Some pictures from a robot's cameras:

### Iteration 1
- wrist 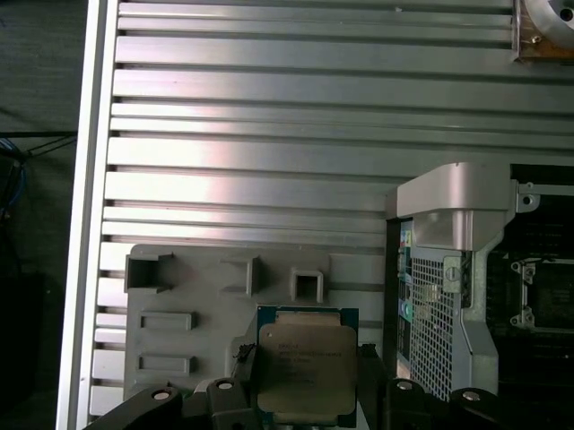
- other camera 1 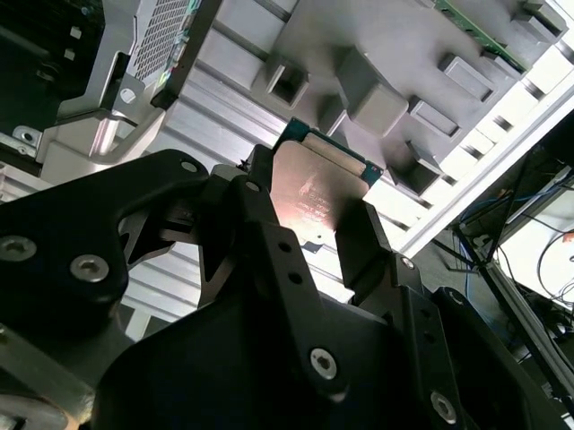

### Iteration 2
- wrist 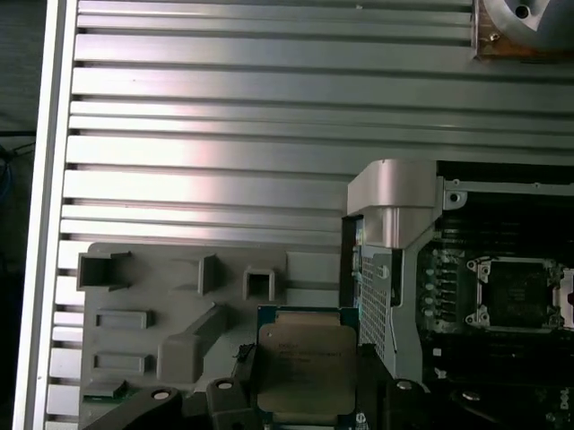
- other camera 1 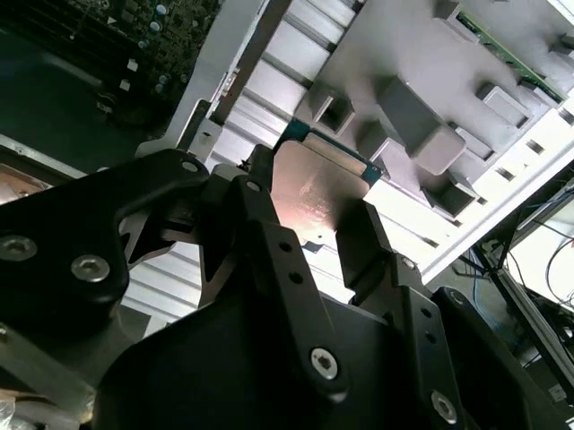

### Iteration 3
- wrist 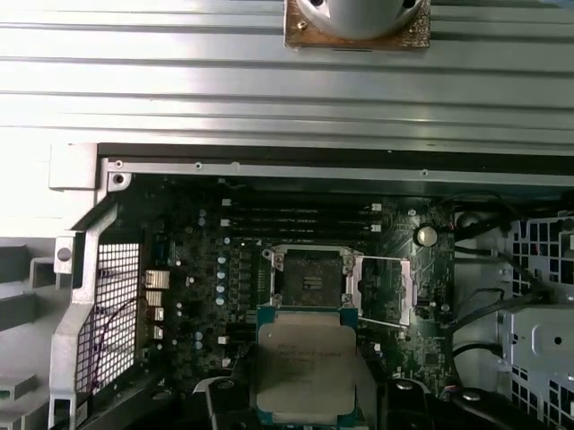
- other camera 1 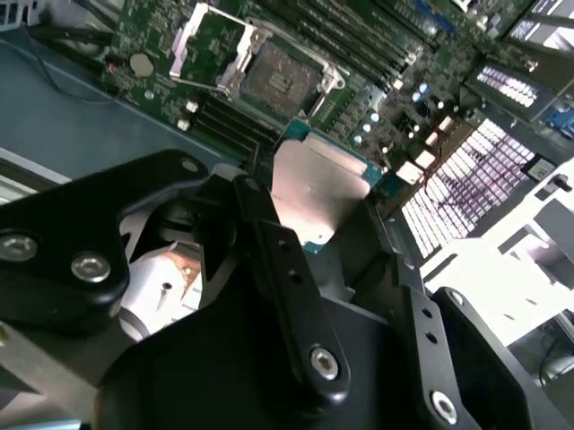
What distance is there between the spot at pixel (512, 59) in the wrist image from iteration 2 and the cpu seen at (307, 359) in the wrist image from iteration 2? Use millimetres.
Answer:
415 mm
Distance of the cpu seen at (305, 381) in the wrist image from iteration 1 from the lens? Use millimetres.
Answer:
152 mm
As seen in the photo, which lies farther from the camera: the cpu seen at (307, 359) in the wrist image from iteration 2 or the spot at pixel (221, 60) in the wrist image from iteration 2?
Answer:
the spot at pixel (221, 60) in the wrist image from iteration 2
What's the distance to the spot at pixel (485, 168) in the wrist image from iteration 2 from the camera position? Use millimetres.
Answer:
217 mm
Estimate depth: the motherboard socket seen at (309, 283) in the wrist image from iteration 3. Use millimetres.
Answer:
358 mm
